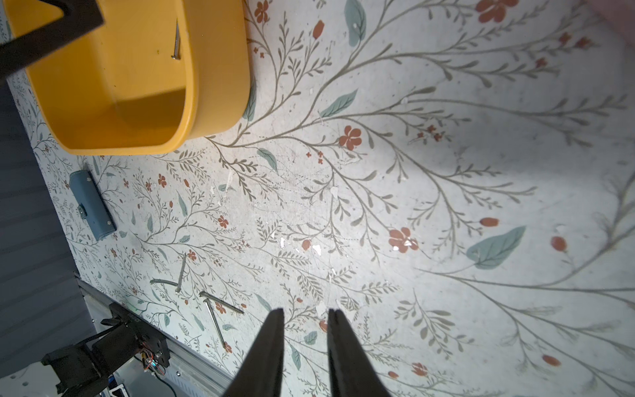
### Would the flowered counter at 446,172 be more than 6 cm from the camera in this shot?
yes

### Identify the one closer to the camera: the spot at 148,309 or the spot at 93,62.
the spot at 93,62

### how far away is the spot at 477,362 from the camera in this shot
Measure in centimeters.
approximately 15.5 cm

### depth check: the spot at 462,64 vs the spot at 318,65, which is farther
the spot at 318,65

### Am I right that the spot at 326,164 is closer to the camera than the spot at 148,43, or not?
yes

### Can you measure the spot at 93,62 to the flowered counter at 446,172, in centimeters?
approximately 37.1 cm

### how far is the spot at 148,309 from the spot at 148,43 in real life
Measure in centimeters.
approximately 41.3 cm

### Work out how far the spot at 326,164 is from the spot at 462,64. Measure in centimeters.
approximately 9.6 cm

